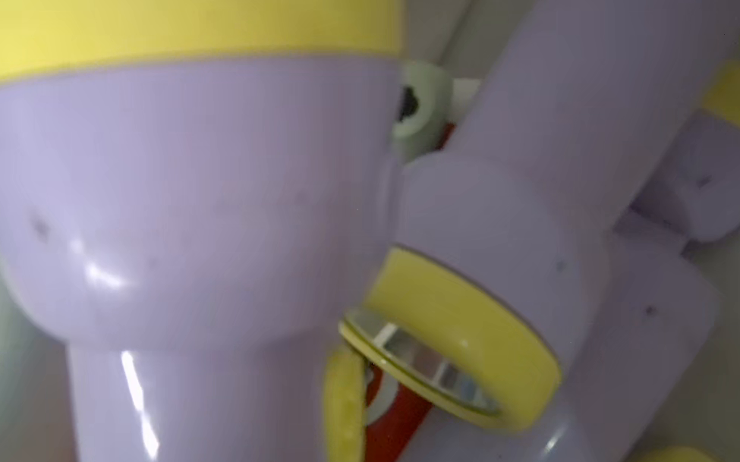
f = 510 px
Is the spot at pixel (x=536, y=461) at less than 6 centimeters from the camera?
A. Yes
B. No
B. No
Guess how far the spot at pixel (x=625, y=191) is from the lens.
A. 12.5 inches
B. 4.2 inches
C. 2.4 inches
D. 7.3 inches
B. 4.2 inches
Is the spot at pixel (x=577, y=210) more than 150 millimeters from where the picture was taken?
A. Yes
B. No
B. No
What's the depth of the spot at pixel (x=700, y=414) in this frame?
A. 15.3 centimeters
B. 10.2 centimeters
A. 15.3 centimeters
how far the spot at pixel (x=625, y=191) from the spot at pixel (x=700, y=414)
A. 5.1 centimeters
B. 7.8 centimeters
B. 7.8 centimeters
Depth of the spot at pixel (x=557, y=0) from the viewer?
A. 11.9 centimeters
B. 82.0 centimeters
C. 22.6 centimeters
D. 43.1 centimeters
A. 11.9 centimeters
